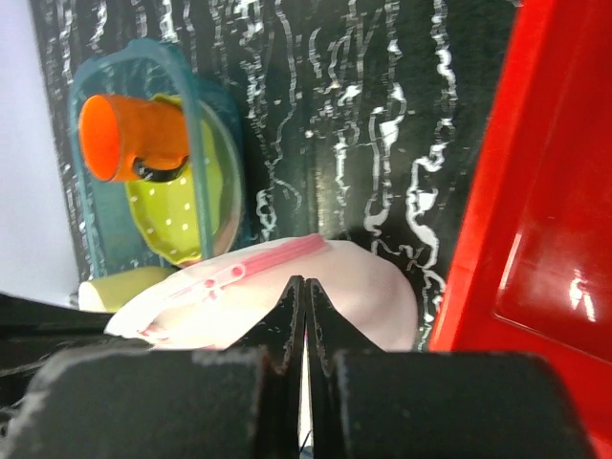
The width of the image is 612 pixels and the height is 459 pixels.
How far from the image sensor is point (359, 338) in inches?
3.36

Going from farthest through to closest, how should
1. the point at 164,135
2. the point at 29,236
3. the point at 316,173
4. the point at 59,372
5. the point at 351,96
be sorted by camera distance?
the point at 29,236 → the point at 164,135 → the point at 316,173 → the point at 351,96 → the point at 59,372

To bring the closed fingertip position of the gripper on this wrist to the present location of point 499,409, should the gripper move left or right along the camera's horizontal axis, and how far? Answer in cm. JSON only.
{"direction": "right", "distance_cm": 1.8}

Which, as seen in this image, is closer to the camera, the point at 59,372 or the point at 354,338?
the point at 59,372

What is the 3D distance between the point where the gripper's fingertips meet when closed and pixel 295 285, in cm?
2.4

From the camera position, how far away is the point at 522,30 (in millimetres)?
170

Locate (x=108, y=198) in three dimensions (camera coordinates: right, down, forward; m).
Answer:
(-0.265, -0.046, 0.489)

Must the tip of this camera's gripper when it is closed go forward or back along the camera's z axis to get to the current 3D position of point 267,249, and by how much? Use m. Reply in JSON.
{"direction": "forward", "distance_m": 0.068}

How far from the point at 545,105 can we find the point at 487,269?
10.0cm

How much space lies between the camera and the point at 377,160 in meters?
0.312

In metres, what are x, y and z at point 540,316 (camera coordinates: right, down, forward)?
(0.159, 0.057, 0.256)

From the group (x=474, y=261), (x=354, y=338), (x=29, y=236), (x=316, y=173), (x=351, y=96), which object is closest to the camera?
(x=354, y=338)

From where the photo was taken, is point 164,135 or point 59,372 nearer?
point 59,372

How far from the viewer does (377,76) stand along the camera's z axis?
29.8cm

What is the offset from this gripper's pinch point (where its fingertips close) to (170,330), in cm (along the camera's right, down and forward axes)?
(-7.5, 3.4, 5.7)

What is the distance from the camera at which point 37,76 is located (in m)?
0.689

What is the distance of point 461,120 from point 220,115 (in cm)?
24.3

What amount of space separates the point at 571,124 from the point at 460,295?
0.415 ft

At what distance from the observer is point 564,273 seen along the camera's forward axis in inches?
9.55

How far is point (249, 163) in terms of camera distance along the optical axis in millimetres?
402

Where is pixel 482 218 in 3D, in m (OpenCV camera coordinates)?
(0.091, -0.008, 0.197)

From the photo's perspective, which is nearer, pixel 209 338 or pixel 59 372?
pixel 59 372

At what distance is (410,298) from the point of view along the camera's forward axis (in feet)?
0.941

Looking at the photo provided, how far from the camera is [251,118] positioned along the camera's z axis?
0.387m

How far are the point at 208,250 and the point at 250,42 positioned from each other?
0.685 feet

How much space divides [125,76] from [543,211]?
42.2 cm

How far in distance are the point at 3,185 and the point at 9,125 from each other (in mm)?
111
